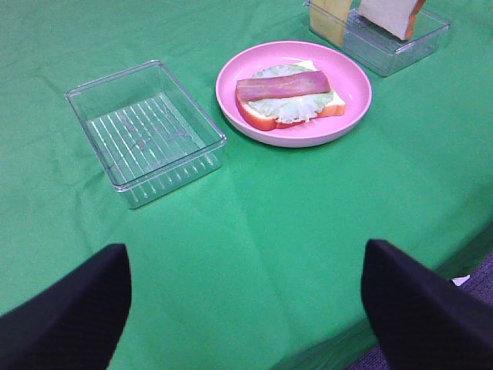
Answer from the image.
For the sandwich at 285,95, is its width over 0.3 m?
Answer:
no
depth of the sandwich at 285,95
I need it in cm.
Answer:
~50.7 cm
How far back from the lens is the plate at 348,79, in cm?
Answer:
~54.9 cm
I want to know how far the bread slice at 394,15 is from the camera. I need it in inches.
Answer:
~24.7 in
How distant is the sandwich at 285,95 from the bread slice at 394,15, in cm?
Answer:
~27.3 cm
